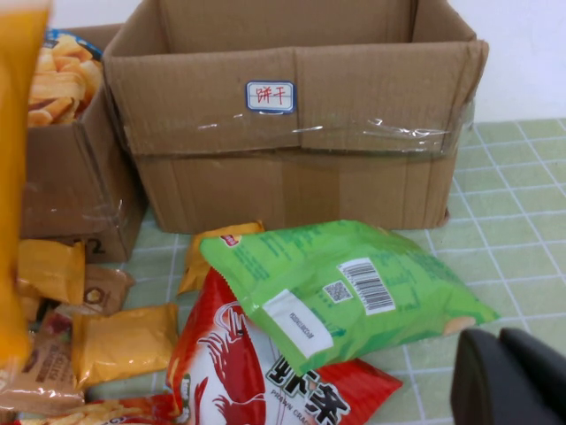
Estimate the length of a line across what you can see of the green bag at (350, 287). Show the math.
Physical span ≈ 9.3 cm
Edges: (333, 222), (368, 351)
Apparent span = √((368 − 333)² + (351 − 222)²) = 134 px
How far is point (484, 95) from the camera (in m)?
0.61
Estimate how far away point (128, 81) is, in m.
0.40
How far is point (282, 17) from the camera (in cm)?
53.5
